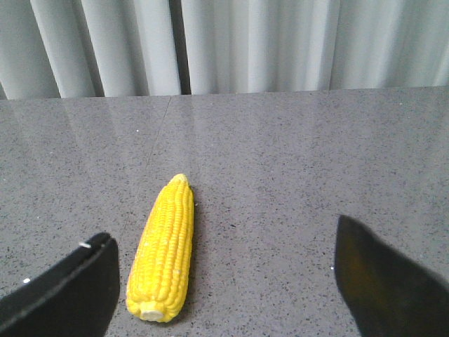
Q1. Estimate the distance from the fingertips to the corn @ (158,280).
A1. 184 mm.

